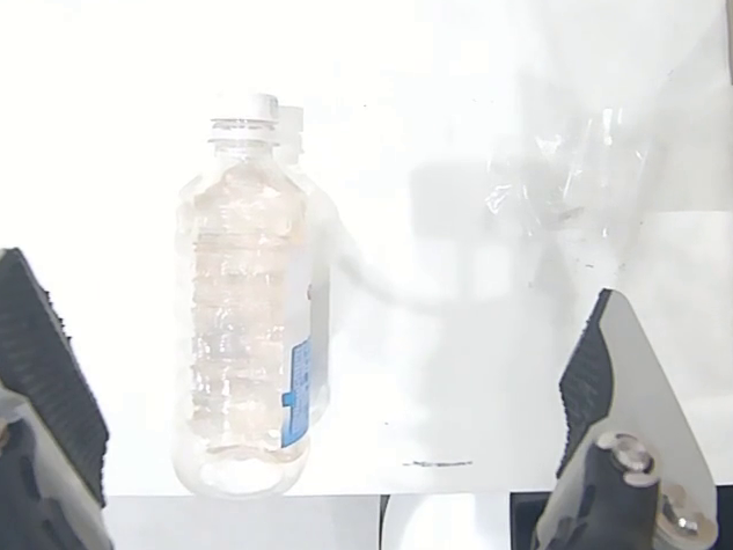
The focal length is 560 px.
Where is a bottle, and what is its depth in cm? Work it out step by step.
Pixel: (240, 218)
Opposite edges: (241, 495), (246, 96)
Size in the image = √((246 − 241)² + (495 − 96)²) = 399 px
True size ≈ 17.3 cm
Depth = focal length × true size / size in the image = 560 × 17.3 / 399 = 24.3 cm
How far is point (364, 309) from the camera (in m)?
0.290
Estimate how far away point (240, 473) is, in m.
0.249
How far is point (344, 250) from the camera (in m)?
0.285
